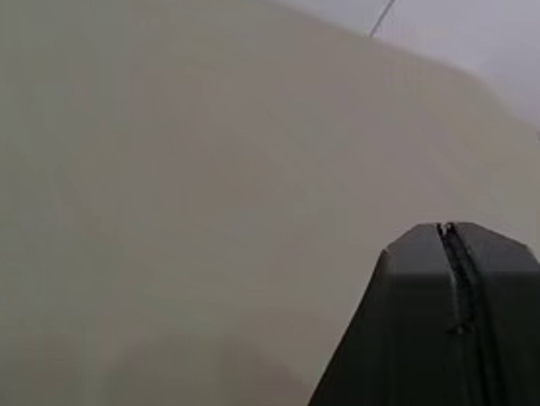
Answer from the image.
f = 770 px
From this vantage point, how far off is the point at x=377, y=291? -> The camera is 8.0 cm from the point at x=377, y=291.
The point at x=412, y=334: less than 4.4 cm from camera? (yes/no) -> No
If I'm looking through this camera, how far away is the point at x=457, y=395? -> Close to 6.3 cm.
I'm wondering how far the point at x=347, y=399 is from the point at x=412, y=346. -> 0.7 cm
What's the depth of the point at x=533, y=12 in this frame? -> 84.2 cm.
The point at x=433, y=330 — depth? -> I'd estimate 7.0 cm.
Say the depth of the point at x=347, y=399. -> About 6.8 cm.
